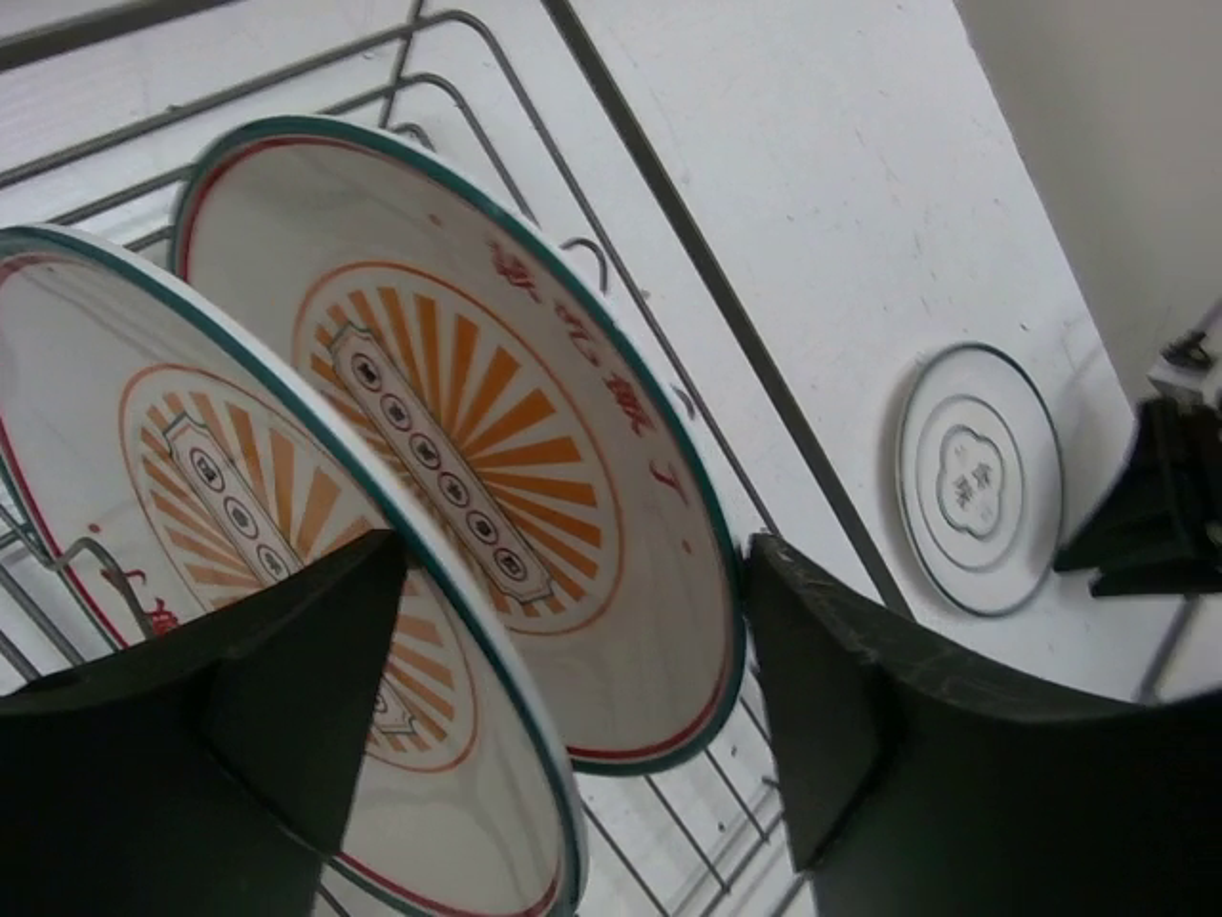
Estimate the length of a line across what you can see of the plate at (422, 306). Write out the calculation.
Physical span ≈ 15.8 cm
Edge pixels: (256, 122), (730, 707)
Apparent span = √((730 - 256)² + (707 - 122)²) = 753 px
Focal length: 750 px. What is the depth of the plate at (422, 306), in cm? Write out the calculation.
Depth = focal length · physical span / apparent span = 750 · 15.8 / 753 = 15.7 cm
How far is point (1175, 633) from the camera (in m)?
0.639
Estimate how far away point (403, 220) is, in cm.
15.1
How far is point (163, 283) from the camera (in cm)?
12.0
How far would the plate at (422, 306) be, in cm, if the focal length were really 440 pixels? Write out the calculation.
Depth = focal length · physical span / apparent span = 440 · 15.8 / 753 = 9.2 cm
